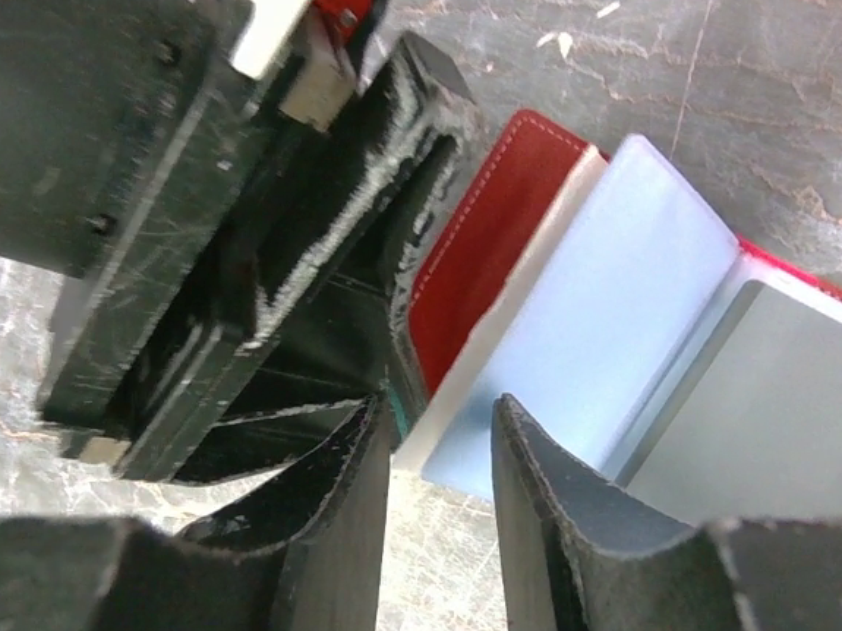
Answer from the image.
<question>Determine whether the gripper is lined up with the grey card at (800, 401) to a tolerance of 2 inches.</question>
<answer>Nope</answer>
